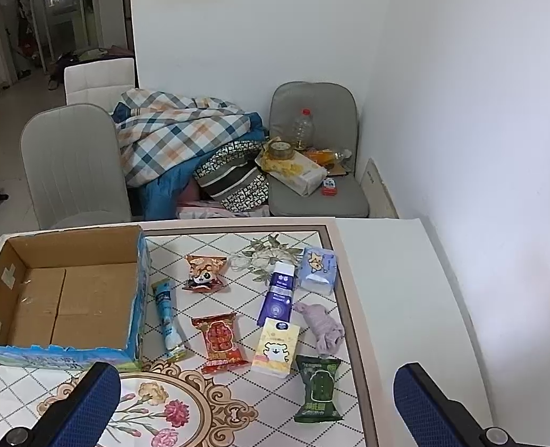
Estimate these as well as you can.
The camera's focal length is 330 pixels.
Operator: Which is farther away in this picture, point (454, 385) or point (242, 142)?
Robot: Point (242, 142)
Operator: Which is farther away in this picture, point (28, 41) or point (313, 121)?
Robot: Point (28, 41)
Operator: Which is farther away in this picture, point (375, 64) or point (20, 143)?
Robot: Point (375, 64)
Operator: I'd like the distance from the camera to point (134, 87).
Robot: 4.4 feet
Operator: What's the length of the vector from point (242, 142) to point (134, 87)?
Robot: 2.1 feet
